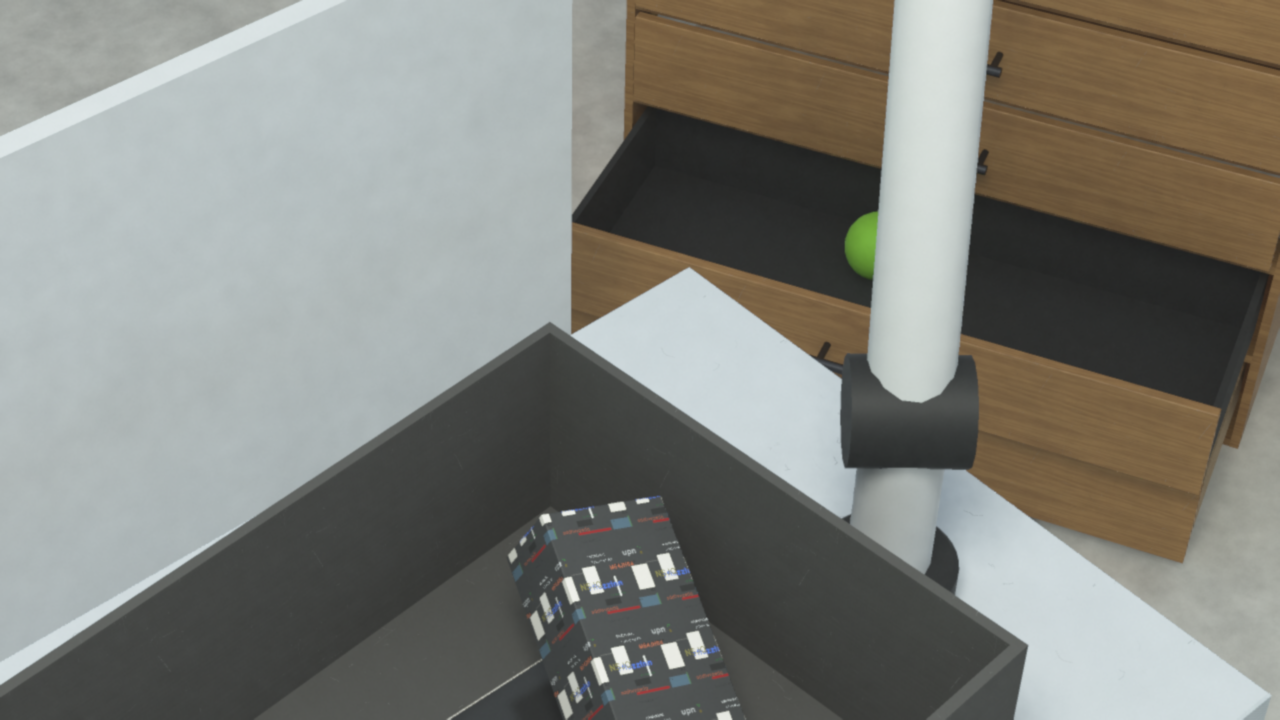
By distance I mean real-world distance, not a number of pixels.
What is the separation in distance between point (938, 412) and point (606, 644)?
25.4 cm

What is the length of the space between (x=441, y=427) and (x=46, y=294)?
0.318 m

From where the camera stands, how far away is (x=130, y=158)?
1.685m

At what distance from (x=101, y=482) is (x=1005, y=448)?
1.096 m

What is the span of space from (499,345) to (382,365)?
0.434 ft

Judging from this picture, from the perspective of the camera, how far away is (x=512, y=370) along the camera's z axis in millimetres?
1615

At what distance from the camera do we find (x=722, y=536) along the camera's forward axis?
5.244ft

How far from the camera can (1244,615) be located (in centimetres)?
256.4

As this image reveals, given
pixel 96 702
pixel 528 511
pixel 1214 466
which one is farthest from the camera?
pixel 1214 466

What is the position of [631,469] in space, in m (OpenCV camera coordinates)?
(-0.006, 0.073, 1.638)

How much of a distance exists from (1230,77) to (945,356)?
1.024 meters

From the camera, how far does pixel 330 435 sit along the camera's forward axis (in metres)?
2.000

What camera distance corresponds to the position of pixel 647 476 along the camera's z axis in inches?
64.08

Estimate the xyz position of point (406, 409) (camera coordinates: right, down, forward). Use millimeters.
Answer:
(-196, 42, 2051)

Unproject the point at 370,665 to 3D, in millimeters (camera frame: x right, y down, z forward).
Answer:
(-180, 204, 1628)

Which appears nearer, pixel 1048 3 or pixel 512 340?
pixel 512 340

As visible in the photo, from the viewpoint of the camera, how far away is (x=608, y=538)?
1.553 metres

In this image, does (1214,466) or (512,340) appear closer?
(512,340)

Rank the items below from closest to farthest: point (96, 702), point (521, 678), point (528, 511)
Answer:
point (96, 702), point (521, 678), point (528, 511)

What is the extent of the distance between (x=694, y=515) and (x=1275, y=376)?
141.5 cm

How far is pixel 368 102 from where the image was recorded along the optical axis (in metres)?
1.819

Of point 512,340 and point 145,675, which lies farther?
point 512,340

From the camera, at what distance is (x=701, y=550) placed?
63.98 inches
